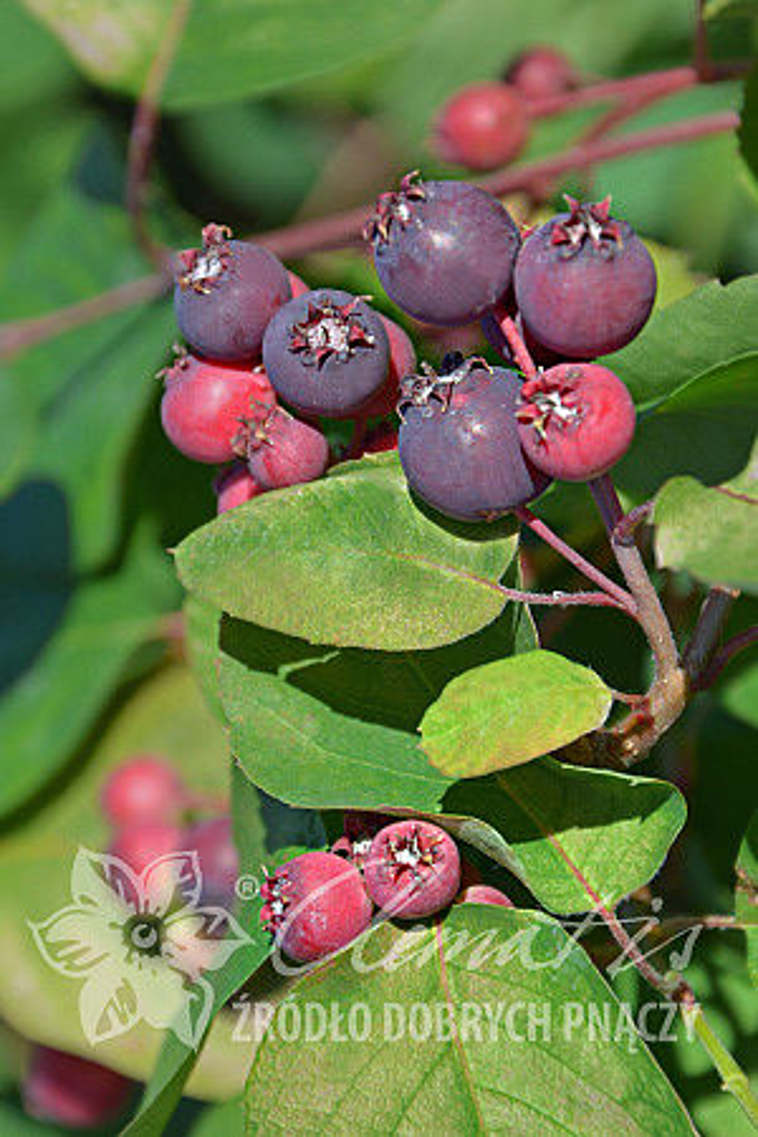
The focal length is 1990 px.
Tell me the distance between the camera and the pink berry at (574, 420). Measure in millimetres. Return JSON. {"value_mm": 130}
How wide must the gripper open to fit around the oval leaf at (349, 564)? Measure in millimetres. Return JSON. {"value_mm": 13}
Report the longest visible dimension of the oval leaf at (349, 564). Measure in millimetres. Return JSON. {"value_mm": 22}
